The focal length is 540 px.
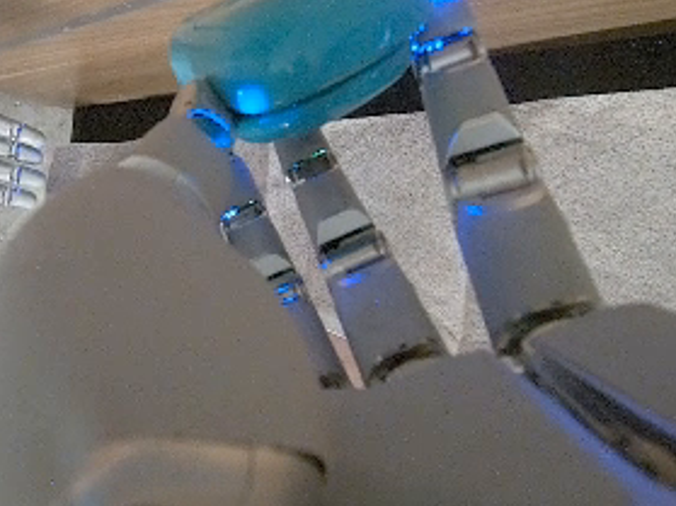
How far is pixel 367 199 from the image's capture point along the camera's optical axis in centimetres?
59.4

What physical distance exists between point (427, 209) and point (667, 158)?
0.564 ft

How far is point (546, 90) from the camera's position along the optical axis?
21.74 inches

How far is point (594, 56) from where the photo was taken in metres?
0.557

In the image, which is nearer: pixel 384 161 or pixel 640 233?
pixel 640 233

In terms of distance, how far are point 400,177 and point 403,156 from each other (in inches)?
0.79

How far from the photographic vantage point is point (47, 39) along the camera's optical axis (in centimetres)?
58.1

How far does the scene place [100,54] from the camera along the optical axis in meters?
0.629

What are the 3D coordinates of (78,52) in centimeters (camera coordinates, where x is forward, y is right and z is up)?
(62.2, -32.4, 23.7)

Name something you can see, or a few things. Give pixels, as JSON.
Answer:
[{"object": "phone", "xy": [301, 25]}]

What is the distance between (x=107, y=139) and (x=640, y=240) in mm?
726

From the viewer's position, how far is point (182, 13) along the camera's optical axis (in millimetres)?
505

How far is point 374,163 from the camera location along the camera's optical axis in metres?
0.593

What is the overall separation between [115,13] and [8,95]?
19.53 inches

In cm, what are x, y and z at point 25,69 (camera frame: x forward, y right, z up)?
(70.0, -45.3, 25.3)

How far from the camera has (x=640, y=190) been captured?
498 mm
